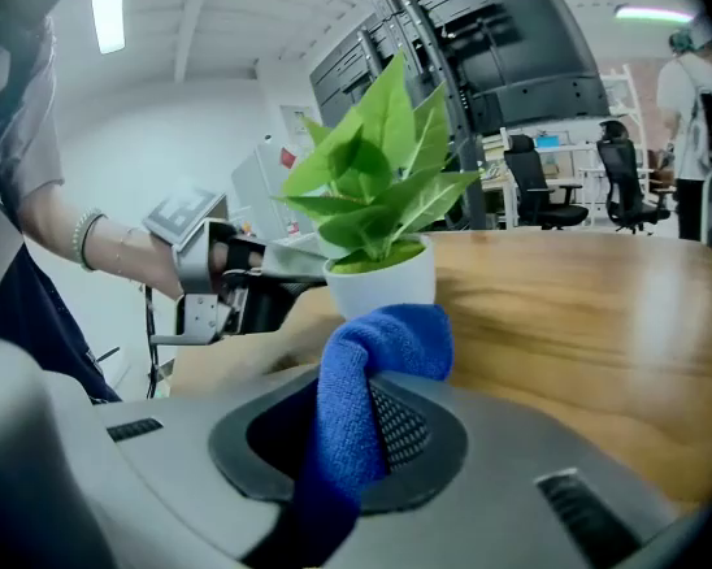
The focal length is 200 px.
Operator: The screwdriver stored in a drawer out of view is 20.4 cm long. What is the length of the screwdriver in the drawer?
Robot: The screwdriver is 20.4 cm long.
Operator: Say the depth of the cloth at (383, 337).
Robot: From where the picture was taken, the cloth at (383, 337) is about 10.5 cm away.
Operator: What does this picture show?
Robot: A gripper holds a blue cloth by a wooden table with a potted green plant on it, while a person's arm with another device reaches in from the left and office chairs stand in the background.
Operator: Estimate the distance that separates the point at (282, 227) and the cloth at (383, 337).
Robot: The vector from the point at (282, 227) to the cloth at (383, 337) has a length of 153.2 cm.
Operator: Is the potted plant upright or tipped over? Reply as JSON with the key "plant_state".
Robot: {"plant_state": "upright"}
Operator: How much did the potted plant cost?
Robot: Can't tell from the photo.
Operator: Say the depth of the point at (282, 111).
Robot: Measured from the camera, the point at (282, 111) is 158.2 cm away.
